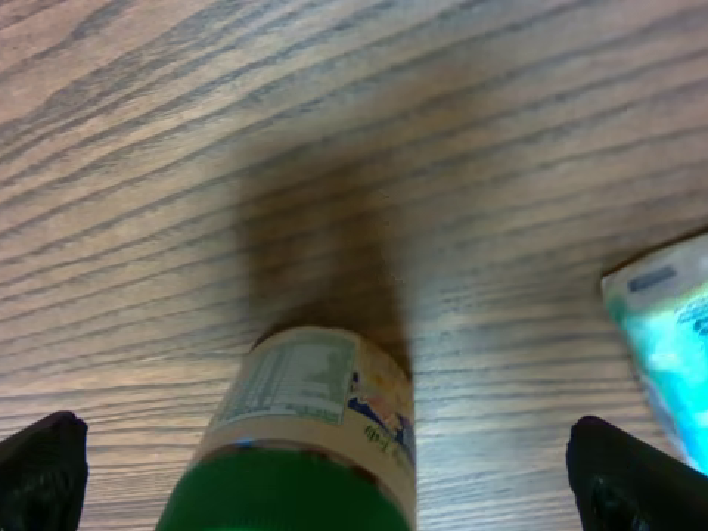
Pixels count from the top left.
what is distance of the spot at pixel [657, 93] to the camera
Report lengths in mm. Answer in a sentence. The camera sees the spot at pixel [657, 93] at a depth of 131 mm.
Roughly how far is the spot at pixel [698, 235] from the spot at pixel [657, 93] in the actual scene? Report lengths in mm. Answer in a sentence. In the real scene, the spot at pixel [698, 235] and the spot at pixel [657, 93] are separated by 45 mm, point to point.
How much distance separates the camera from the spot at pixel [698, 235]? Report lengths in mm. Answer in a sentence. By my estimate, the spot at pixel [698, 235] is 146 mm from the camera.
